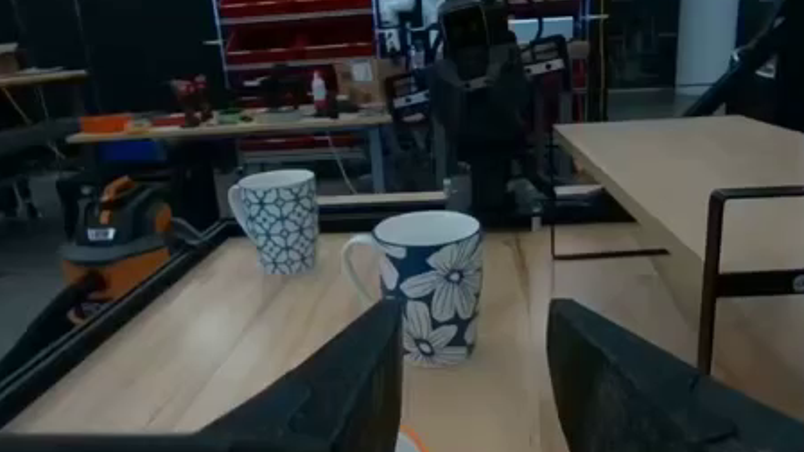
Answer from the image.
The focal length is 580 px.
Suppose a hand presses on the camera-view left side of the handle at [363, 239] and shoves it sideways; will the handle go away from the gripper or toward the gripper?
toward the gripper
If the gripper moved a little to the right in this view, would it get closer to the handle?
no
